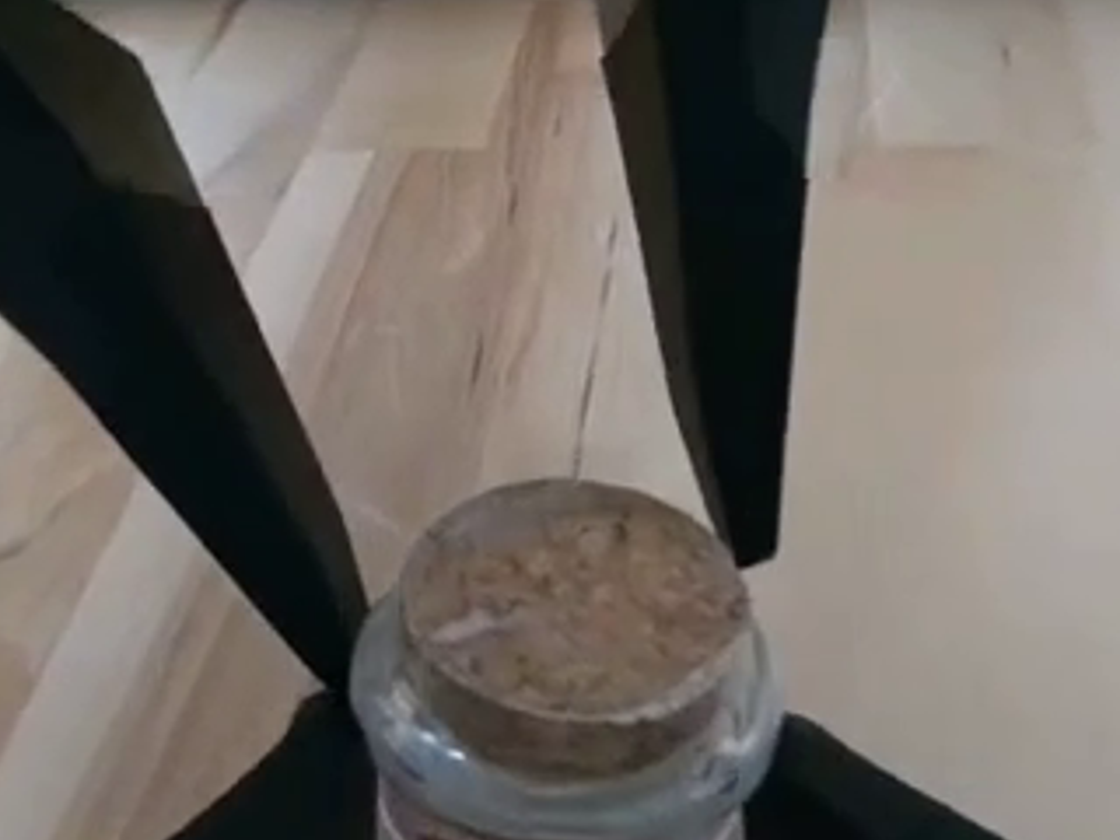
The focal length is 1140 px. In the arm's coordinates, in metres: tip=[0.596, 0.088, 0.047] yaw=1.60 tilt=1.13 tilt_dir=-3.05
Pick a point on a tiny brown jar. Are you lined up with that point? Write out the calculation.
Tiny brown jar: pixel (558, 764)
Where the gripper would land if it went straight down: (571, 759)
Offset right in the image ≈ 0.000 m
Offset up in the image ≈ -0.012 m
Image right, in the arm's axes = (cos(yaw), sin(yaw)) = (cos(1.60), sin(1.60)) = (-0.029, 1.000)
Image up, in the arm's axes = (-sin(yaw), cos(yaw)) = (-1.000, -0.029)
Move = offset right · image right + offset up · image up = 0.000 · (-0.029, 1.000) + (-0.012) · (-1.000, -0.029) = (0.012, 0.000) m
Goal = tip + move = (0.596, 0.088) + (0.012, 0.000) = (0.608, 0.088) m
Length of the move = √(0.012² + 0.000²) = 0.012 m
Lined up (within 0.02 m)? 0.012 < 0.02, so yes
